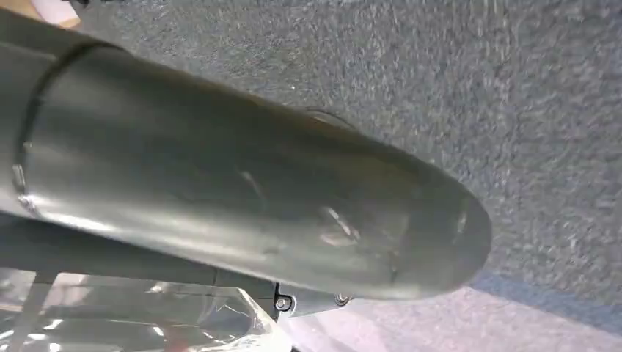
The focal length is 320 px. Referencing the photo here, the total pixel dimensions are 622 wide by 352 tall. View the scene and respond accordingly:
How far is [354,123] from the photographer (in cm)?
89.0
